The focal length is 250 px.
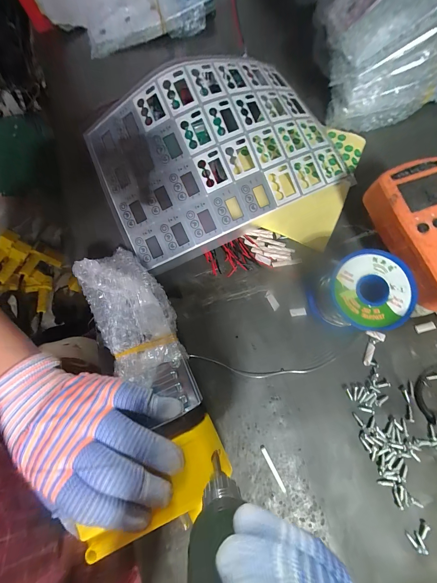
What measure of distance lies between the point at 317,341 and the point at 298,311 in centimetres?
3.5

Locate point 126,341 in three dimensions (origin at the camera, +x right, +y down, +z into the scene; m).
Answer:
(-0.086, 0.047, 0.234)

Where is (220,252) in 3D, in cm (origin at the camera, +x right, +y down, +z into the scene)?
(0.2, -4.3, 27.3)

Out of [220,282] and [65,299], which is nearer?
[220,282]

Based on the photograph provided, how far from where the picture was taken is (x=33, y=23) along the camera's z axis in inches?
14.01

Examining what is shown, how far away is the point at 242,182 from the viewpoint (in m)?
0.265

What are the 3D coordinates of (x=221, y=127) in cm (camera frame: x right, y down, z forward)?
(0.4, -17.5, 26.7)

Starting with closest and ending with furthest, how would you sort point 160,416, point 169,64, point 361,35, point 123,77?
point 160,416 → point 361,35 → point 169,64 → point 123,77

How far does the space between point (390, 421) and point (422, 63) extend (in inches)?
13.98

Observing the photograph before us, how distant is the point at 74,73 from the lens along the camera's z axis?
44.1 centimetres

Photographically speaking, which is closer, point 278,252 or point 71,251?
point 278,252

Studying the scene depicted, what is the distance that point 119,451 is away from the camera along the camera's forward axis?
0.576 ft

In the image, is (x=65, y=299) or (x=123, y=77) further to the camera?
(x=65, y=299)

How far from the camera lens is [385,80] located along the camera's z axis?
10.15 inches

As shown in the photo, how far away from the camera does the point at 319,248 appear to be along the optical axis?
0.273m

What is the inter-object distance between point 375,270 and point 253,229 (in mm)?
124

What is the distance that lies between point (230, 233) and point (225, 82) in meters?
0.163

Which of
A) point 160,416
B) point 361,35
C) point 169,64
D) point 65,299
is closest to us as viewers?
point 160,416

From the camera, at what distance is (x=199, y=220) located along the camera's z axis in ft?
0.881

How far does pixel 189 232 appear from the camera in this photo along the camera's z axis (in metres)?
0.270

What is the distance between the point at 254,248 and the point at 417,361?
19.9cm

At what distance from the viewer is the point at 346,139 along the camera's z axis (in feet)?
0.987

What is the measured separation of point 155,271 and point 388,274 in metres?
0.219
